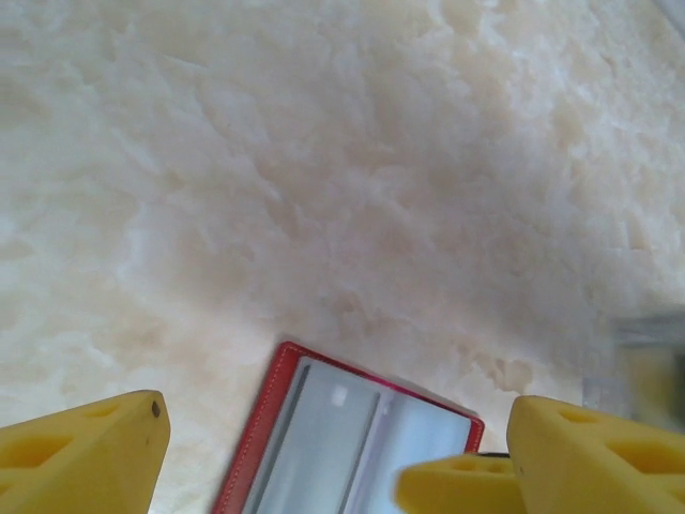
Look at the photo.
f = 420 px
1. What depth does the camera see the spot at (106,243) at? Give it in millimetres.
209
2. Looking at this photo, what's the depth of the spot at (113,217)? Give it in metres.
0.211
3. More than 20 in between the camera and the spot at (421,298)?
No.
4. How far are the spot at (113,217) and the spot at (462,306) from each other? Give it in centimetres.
22.6
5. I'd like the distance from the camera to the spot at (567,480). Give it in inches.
2.8
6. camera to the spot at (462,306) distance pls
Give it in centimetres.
29.8
